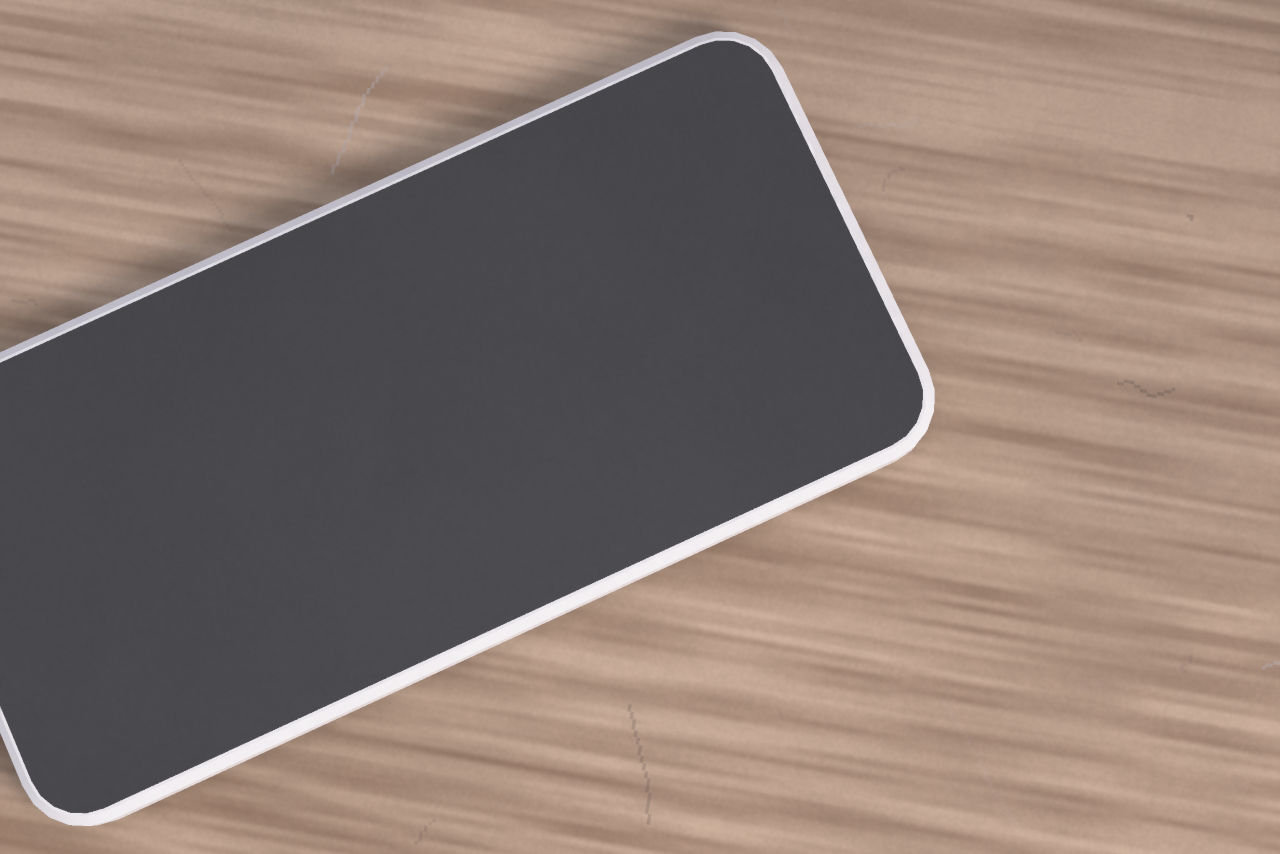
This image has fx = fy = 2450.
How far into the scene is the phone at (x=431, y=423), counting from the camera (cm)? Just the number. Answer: 38.8
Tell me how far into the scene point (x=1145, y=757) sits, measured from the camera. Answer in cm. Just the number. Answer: 38.6
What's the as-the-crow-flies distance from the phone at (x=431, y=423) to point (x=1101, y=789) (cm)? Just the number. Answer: 12.1
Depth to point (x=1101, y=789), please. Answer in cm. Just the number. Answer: 38.6
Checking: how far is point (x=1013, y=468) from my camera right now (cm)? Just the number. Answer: 39.3
